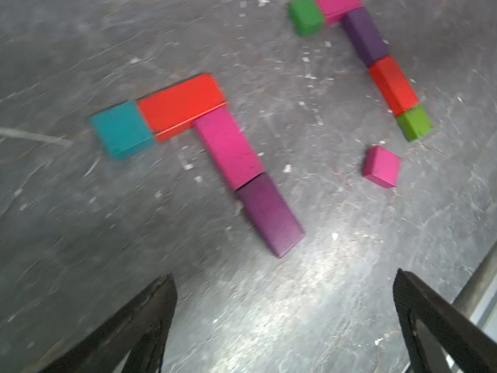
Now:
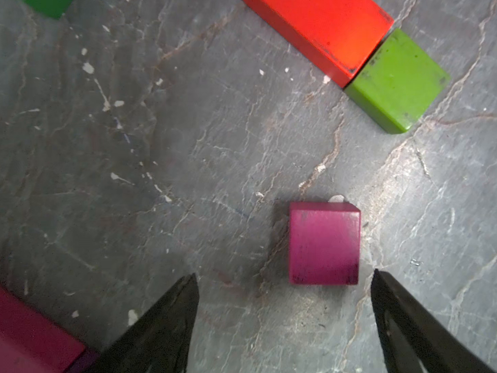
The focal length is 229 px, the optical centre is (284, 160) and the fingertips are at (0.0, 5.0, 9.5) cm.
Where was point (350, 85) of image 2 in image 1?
[402, 114]
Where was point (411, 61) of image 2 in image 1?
[423, 116]
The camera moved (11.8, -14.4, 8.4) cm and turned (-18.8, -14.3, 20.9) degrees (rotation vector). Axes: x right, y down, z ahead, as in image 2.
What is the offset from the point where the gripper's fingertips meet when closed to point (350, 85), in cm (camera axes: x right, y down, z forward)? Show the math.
In image 1: (402, 114)
Lens distortion: small
With the camera's turn undone = (402, 114) rotated by (18.8, 14.3, -20.9) degrees = (467, -63)
Disparity in y = -63 - 85 = -148 px
Pixels from centre = -63 - 160 = -223 px
Depth = (focal length * move down - pixels from centre * move ahead) / disparity = (229 * (-14.4) - (-223) * 8.4) / (-148) = (-3297.6 - (-1873.2)) / (-148) = -1424.4 / (-148) = 9.6 cm
Right of the camera ~ 2.8 cm
Down from the camera ~ -3.0 cm
Offset = (right, down, depth) - fingertips = (2.8, -3.0, 9.6) - (0.0, 5.0, 9.5) = (2.8, -8.0, 0.1) cm
Between the fingers? no
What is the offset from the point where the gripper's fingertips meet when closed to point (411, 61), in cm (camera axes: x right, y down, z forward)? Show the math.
In image 1: (423, 116)
Lens distortion: small
With the camera's turn undone = (423, 116) rotated by (18.8, 14.3, -20.9) degrees = (502, -78)
Disparity in y = -78 - 61 = -139 px
Pixels from centre = -78 - 160 = -238 px
Depth = (focal length * move down - pixels from centre * move ahead) / disparity = (229 * (-14.4) - (-238) * 8.4) / (-139) = (-3297.6 - (-1999.2)) / (-139) = -1298.4 / (-139) = 9.3 cm
Right of the camera ~ 5.2 cm
Down from the camera ~ -3.8 cm
Offset = (right, down, depth) - fingertips = (5.2, -3.8, 9.3) - (0.0, 5.0, 9.5) = (5.2, -8.8, -0.2) cm
Between the fingers? no
